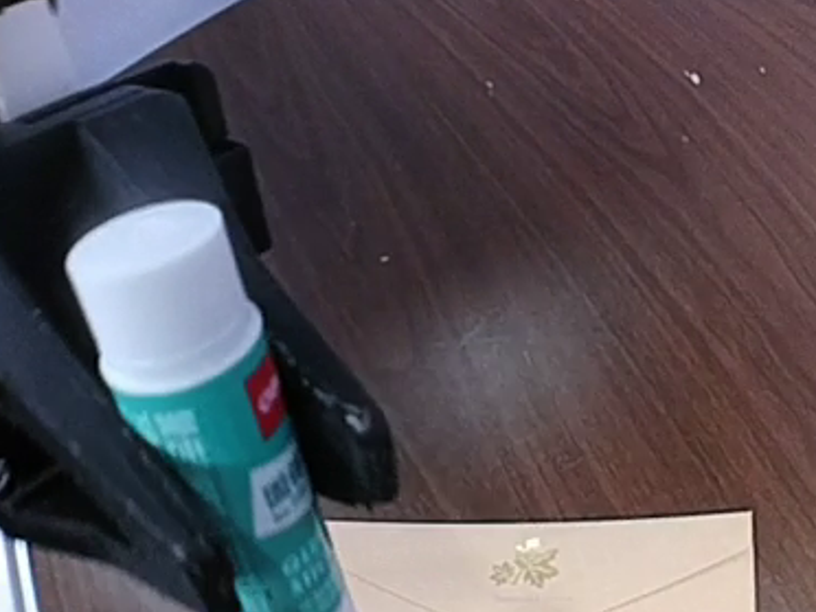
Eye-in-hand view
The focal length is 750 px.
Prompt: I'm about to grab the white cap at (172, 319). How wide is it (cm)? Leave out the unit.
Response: 1.6

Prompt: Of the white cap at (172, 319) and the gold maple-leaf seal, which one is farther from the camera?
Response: gold maple-leaf seal

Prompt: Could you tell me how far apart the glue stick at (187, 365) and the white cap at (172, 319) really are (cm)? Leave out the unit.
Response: 0.5

